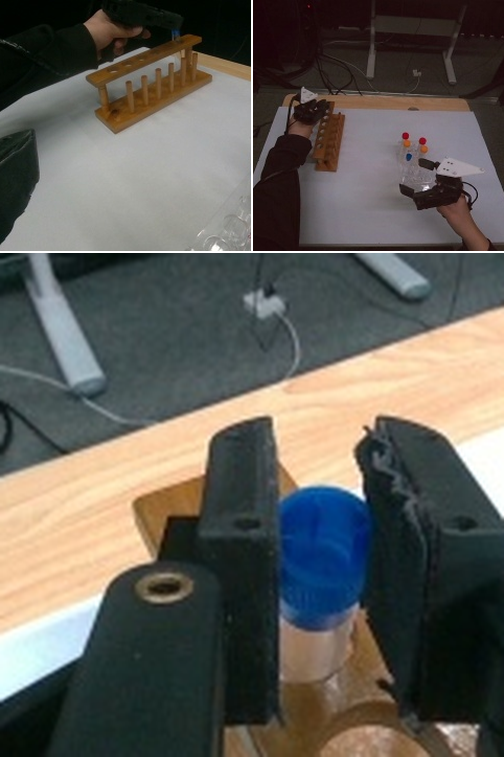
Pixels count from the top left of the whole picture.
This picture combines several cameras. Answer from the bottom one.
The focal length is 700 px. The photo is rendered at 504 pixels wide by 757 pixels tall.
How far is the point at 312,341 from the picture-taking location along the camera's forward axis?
1.42 metres

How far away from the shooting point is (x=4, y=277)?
1660mm

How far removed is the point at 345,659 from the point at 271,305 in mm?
1436

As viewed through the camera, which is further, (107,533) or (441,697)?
(107,533)

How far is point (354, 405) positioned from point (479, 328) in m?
0.10

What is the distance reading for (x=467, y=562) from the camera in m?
0.07

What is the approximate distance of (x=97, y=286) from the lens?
161.2 cm

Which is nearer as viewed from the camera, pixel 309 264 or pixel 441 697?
pixel 441 697

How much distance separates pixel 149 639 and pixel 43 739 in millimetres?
15

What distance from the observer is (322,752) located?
0.10m

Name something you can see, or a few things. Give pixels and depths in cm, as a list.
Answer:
- blue-capped tube (319, 582): 9.1 cm

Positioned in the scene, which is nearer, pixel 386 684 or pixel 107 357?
pixel 386 684

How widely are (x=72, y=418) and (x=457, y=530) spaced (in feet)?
4.18

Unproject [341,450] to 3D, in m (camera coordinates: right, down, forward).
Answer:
(0.041, -0.025, 0.319)

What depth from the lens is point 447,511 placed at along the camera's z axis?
0.254 feet

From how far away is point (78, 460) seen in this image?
32.0 cm

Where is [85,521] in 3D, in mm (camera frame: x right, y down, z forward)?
(-70, 6, 295)

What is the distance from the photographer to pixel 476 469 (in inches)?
10.98
